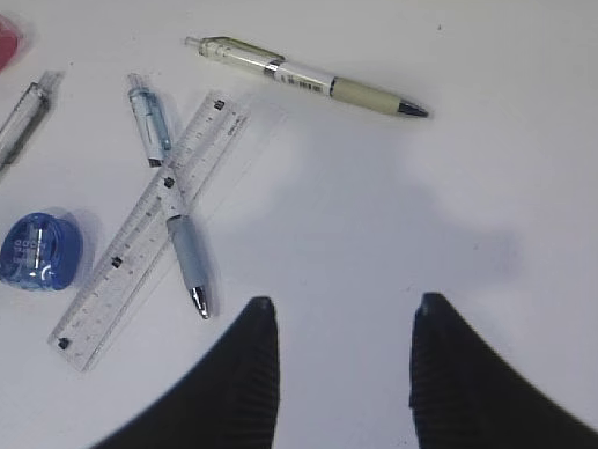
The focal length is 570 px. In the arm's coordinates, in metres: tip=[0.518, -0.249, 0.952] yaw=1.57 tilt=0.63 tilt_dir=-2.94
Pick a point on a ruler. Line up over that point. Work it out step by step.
Ruler: pixel (147, 230)
Spot straight below the gripper: (383, 304)
Gap right in the picture ~ -0.126 m
Gap up in the picture ~ 0.041 m
Picture right, in the arm's axes = (cos(yaw), sin(yaw)) = (cos(1.57), sin(1.57)) = (0.001, 1.000)
Picture up, in the arm's axes = (-sin(yaw), cos(yaw)) = (-1.000, 0.001)
Move = gap right * picture right + gap up * picture up = -0.126 * (0.001, 1.000) + 0.041 * (-1.000, 0.001) = (-0.041, -0.126) m
Goal = tip + move = (0.518, -0.249) + (-0.041, -0.126) = (0.477, -0.375) m
Distance to move = sqrt((-0.041)**2 + (-0.126)**2) = 0.133 m
Already lined up (within 0.02 m)? 0.133 >= 0.02, so no
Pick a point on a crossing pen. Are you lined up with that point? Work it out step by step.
Crossing pen: pixel (169, 208)
Spot straight below the gripper: (383, 304)
Gap right in the picture ~ -0.112 m
Gap up in the picture ~ 0.051 m
Picture right, in the arm's axes = (cos(yaw), sin(yaw)) = (cos(1.57), sin(1.57)) = (0.001, 1.000)
Picture up, in the arm's axes = (-sin(yaw), cos(yaw)) = (-1.000, 0.001)
Move = gap right * picture right + gap up * picture up = -0.112 * (0.001, 1.000) + 0.051 * (-1.000, 0.001) = (-0.051, -0.112) m
Goal = tip + move = (0.518, -0.249) + (-0.051, -0.112) = (0.467, -0.361) m
Distance to move = sqrt((-0.051)**2 + (-0.112)**2) = 0.123 m
Lined up (within 0.02 m)? 0.123 >= 0.02, so no
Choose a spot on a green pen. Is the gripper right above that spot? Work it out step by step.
Green pen: pixel (308, 79)
Spot straight below the gripper: (383, 304)
Gap right in the picture ~ -0.039 m
Gap up in the picture ~ 0.123 m
Picture right, in the arm's axes = (cos(yaw), sin(yaw)) = (cos(1.57), sin(1.57)) = (0.001, 1.000)
Picture up, in the arm's axes = (-sin(yaw), cos(yaw)) = (-1.000, 0.001)
Move = gap right * picture right + gap up * picture up = -0.039 * (0.001, 1.000) + 0.123 * (-1.000, 0.001) = (-0.123, -0.039) m
Goal = tip + move = (0.518, -0.249) + (-0.123, -0.039) = (0.395, -0.288) m
Distance to move = sqrt((-0.123)**2 + (-0.039)**2) = 0.129 m
Lined up (within 0.02 m)? 0.129 >= 0.02, so no
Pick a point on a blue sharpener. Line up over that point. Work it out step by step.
Blue sharpener: pixel (39, 250)
Spot straight below the gripper: (383, 304)
Gap right in the picture ~ -0.177 m
Gap up in the picture ~ 0.030 m
Picture right, in the arm's axes = (cos(yaw), sin(yaw)) = (cos(1.57), sin(1.57)) = (0.001, 1.000)
Picture up, in the arm's axes = (-sin(yaw), cos(yaw)) = (-1.000, 0.001)
Move = gap right * picture right + gap up * picture up = -0.177 * (0.001, 1.000) + 0.030 * (-1.000, 0.001) = (-0.030, -0.177) m
Goal = tip + move = (0.518, -0.249) + (-0.030, -0.177) = (0.488, -0.426) m
Distance to move = sqrt((-0.030)**2 + (-0.177)**2) = 0.180 m
Already lined up (within 0.02 m)? 0.180 >= 0.02, so no
